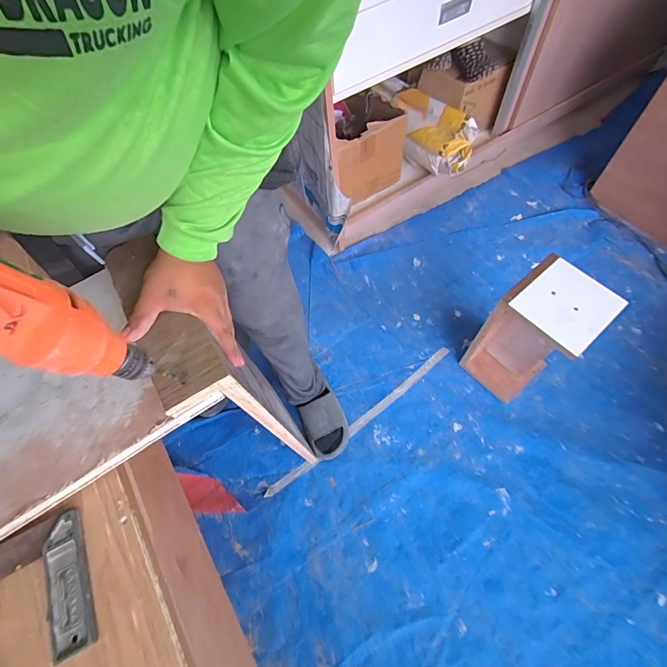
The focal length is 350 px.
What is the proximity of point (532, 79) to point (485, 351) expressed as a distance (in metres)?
1.017

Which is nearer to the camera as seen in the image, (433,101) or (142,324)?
(142,324)

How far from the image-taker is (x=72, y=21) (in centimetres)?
14.3

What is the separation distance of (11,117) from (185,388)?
256 mm

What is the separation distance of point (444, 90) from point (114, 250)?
1332 mm

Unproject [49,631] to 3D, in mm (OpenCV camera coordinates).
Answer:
(-265, 278, 331)

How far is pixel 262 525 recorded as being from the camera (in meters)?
0.910

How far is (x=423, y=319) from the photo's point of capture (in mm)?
1165

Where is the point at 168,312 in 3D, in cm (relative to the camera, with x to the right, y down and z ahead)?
(-19.4, -2.4, 41.7)

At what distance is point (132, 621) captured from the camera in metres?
0.330

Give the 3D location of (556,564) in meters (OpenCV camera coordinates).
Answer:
(0.521, 0.540, 0.828)

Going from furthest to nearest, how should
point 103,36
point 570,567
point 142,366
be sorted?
point 570,567 > point 142,366 > point 103,36

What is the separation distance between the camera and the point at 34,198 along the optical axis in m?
0.248

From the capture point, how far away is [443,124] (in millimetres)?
1238

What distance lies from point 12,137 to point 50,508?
1.213 ft

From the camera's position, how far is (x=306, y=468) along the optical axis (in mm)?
976

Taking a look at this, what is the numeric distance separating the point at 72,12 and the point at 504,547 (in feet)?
3.572

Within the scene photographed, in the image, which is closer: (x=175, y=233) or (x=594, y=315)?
(x=175, y=233)

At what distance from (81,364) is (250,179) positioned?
0.233 m

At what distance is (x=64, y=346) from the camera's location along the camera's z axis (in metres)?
0.243

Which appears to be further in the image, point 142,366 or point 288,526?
point 288,526

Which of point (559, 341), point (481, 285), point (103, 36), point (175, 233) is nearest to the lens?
point (103, 36)

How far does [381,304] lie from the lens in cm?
120.7
